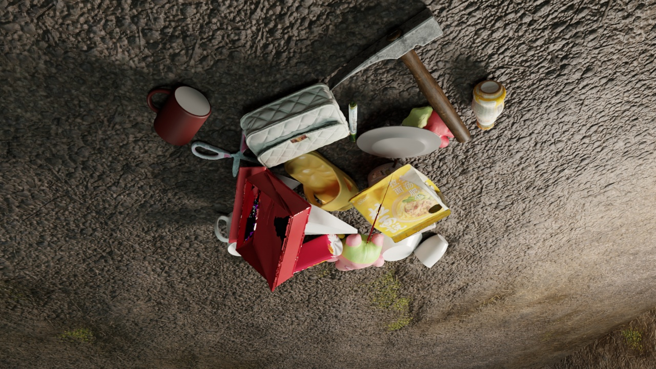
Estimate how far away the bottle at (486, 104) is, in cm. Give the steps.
Endpoints: (491, 80), (482, 129)
True span ≈ 10.4 cm
Span in pixels = √((491 - 482)² + (129 - 80)²) = 50 px
Focal length ≈ 470 px
Distance = focal length · true span / span in pixels = 470 · 10.4 / 50 = 97.8 cm
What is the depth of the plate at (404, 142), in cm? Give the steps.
Endpoints: (356, 142), (441, 142)
True span ≈ 18.1 cm
Span in pixels = 441 - 356 = 85 px
Distance = focal length · true span / span in pixels = 470 · 18.1 / 85 = 100.1 cm
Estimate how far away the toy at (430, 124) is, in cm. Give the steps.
Endpoints: (410, 111), (453, 137)
True span ≈ 10.8 cm
Span in pixels = √((453 - 410)² + (137 - 111)²) = 50 px
Distance = focal length · true span / span in pixels = 470 · 10.8 / 50 = 101.5 cm
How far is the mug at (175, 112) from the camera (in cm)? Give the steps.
Endpoints: (149, 107), (211, 107)
True span ≈ 11.1 cm
Span in pixels = 211 - 149 = 62 px
Distance = focal length · true span / span in pixels = 470 · 11.1 / 62 = 84.1 cm
